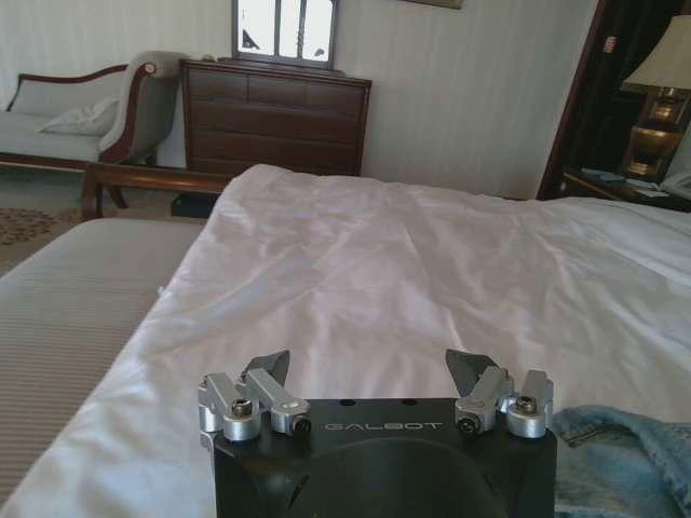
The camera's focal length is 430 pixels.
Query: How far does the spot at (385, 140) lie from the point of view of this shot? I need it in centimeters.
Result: I'd estimate 332.8 cm.
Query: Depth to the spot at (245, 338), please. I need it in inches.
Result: Approximately 22.3 in.
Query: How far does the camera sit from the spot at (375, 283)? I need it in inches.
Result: Estimated at 29.2 in.
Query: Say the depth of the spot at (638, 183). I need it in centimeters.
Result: Its depth is about 204.2 cm.
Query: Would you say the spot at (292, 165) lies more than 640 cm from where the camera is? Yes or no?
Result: No.
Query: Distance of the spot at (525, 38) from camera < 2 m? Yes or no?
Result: No.
